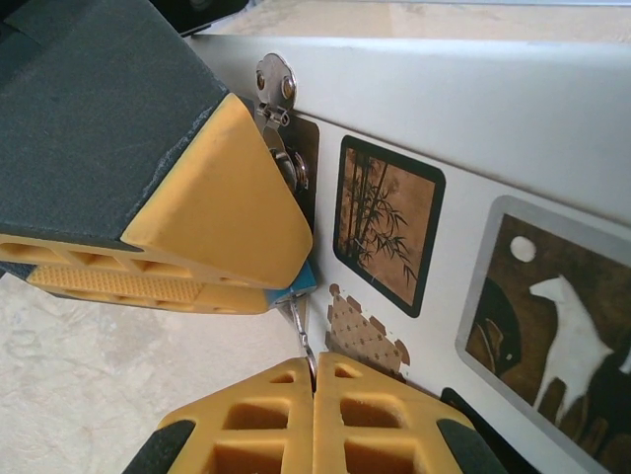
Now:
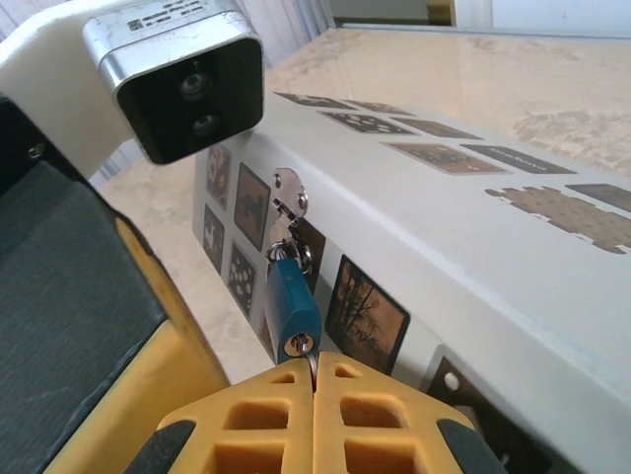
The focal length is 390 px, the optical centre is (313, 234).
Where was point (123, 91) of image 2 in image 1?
moved
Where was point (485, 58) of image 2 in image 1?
[417, 20]
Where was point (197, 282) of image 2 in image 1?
hidden
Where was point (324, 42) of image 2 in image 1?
[261, 12]
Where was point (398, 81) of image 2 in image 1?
hidden
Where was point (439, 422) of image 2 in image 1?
on the gripper
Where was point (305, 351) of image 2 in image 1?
moved
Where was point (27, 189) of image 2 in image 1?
out of view
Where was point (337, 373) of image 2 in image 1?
on the gripper
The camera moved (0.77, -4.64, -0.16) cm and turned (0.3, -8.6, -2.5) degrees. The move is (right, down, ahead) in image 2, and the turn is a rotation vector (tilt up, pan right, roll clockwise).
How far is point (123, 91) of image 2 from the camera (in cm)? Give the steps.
In image 1: it moved, so can't triangulate
Depth ≈ 9.6 cm
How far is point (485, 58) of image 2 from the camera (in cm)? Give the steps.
In image 1: (417, 20)
Lens distortion: small
With the camera's turn undone = (417, 20) rotated by (-0.3, 8.6, 2.5) degrees = (492, 17)
Disparity in y = 17 - 58 = -41 px
Pixels from centre = 17 - 234 = -217 px
Depth = (focal length * move down - pixels from centre * move ahead) / disparity = (390 * (-4.64) - (-217) * (-0.16)) / (-41) = (-1809.6 - 34.72) / (-41) = -1844.32 / (-41) = 45.0 cm
